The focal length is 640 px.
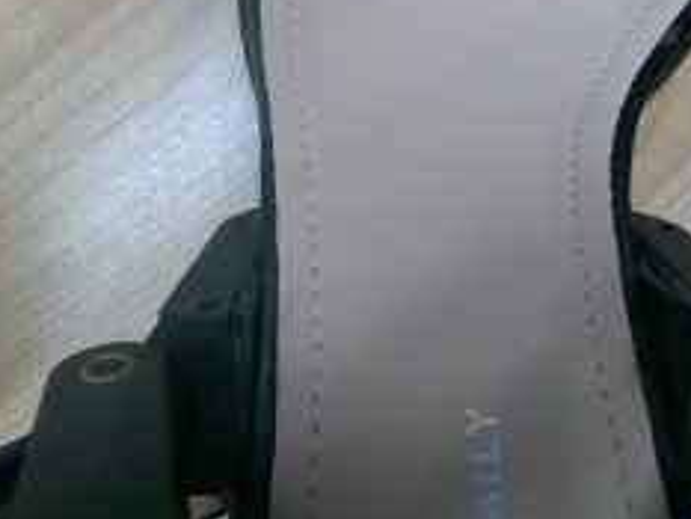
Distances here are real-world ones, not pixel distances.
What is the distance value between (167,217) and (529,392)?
68 millimetres

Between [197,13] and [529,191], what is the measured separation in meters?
0.067

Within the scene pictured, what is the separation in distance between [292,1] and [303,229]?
3.5 centimetres

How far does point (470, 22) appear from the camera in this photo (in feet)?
0.304

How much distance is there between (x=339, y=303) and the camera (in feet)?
0.265

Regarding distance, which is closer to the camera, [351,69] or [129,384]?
[129,384]

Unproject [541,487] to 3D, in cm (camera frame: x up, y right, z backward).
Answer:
(-2.6, 2.2, -7.1)

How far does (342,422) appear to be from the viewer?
0.075 m

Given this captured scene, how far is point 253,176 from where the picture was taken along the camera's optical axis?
113 mm

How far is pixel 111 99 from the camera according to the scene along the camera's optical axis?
4.44 inches

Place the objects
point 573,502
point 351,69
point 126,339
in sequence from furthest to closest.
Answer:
point 126,339 → point 351,69 → point 573,502

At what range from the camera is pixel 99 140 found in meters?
0.112

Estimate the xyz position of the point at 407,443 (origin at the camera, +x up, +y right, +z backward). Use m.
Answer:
(-0.021, 0.007, -0.074)

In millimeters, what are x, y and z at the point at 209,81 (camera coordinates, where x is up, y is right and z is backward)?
(31, -23, -113)

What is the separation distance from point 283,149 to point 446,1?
0.033 metres

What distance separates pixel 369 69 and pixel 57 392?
5.7cm

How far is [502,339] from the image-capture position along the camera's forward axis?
7.8 cm

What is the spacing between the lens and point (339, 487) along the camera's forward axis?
0.073 meters

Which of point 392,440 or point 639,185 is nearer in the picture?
point 392,440

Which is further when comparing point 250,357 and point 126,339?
point 126,339

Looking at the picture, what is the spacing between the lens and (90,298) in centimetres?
11.1

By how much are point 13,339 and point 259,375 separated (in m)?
0.054

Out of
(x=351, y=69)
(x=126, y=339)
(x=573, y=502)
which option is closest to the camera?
(x=573, y=502)
